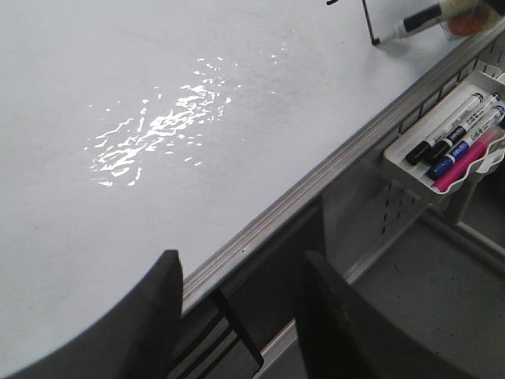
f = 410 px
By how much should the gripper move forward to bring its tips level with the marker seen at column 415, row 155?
about 0.376 m
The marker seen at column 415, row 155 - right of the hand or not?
yes
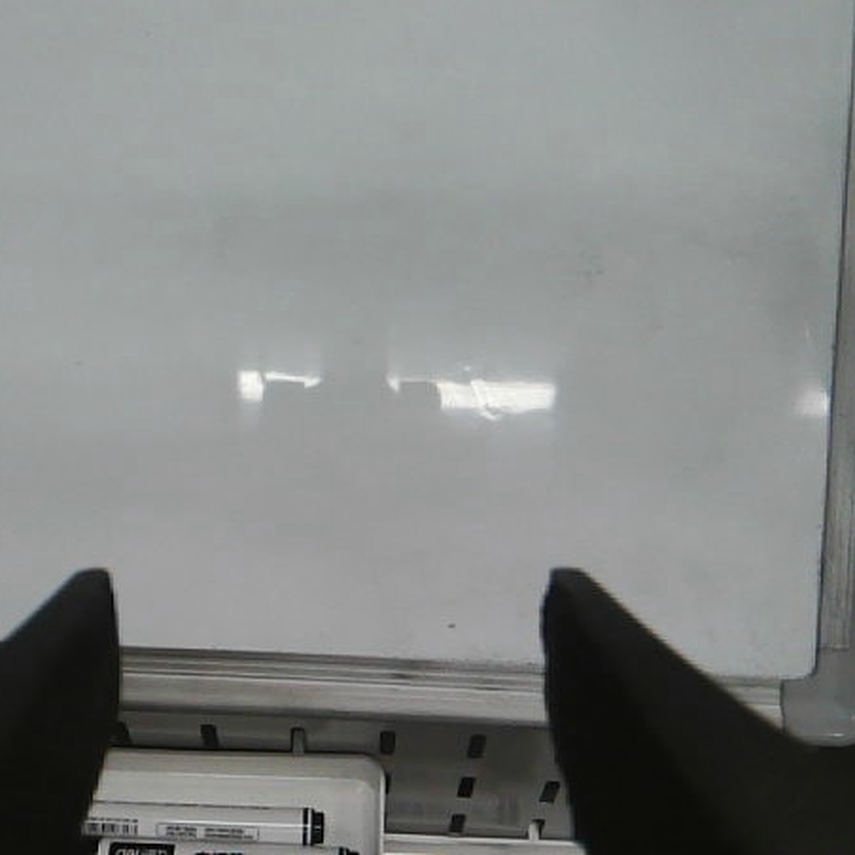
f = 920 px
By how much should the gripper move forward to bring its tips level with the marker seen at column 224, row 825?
about 0.218 m
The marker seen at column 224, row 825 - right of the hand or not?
no
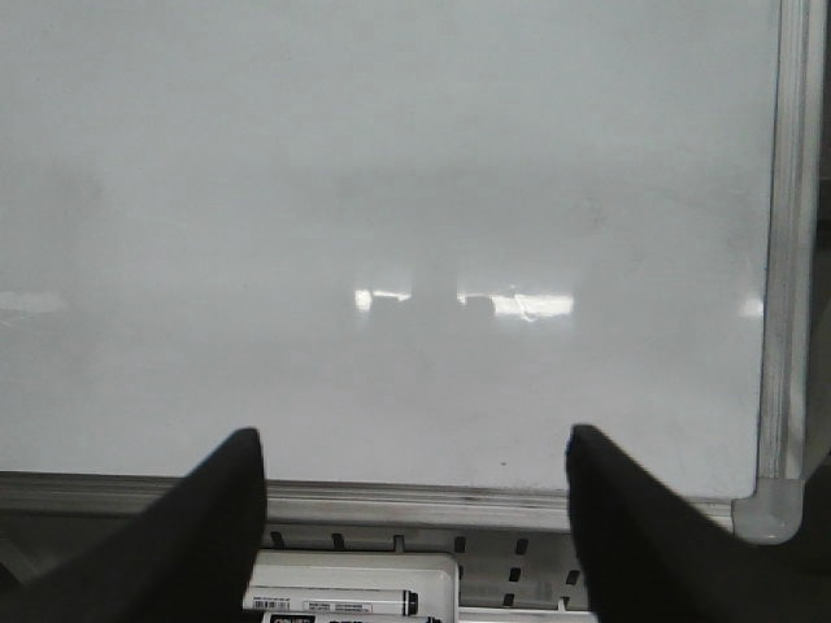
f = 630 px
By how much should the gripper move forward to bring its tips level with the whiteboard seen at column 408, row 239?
about 0.185 m
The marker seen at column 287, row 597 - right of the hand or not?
no
